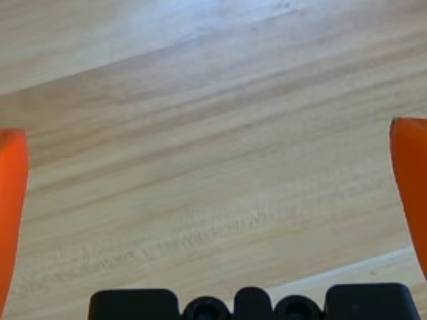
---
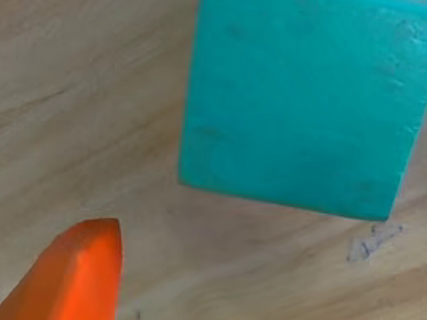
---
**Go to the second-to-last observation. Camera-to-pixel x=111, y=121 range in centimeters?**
25.1

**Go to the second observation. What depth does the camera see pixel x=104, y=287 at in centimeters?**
12.8

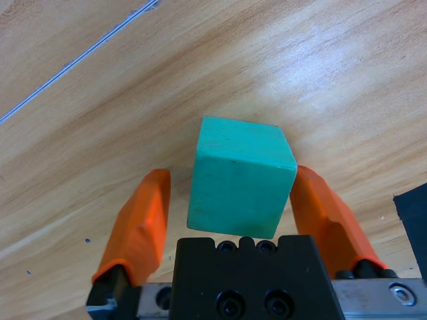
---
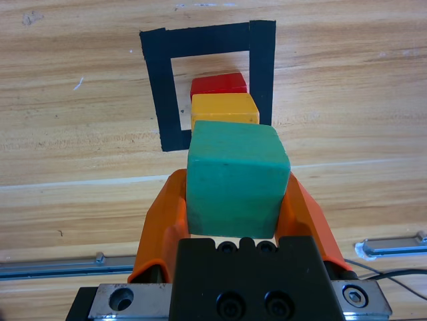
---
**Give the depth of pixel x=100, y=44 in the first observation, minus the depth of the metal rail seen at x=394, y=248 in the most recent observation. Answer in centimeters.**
-7.3

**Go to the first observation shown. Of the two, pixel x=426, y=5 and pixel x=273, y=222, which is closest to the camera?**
pixel x=426, y=5

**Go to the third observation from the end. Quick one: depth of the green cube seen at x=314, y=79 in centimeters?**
10.3

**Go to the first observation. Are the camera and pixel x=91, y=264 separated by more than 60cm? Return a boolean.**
false

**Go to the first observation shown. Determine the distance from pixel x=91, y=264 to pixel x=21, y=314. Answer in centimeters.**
4.4

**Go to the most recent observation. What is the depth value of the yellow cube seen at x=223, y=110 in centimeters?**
14.8

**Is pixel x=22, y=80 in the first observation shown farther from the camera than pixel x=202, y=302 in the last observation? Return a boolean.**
true

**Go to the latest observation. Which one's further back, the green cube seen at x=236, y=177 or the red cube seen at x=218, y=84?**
red cube

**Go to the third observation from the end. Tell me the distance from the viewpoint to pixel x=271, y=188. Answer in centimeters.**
11.3

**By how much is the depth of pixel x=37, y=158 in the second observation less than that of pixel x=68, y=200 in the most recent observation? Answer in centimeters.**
11.3

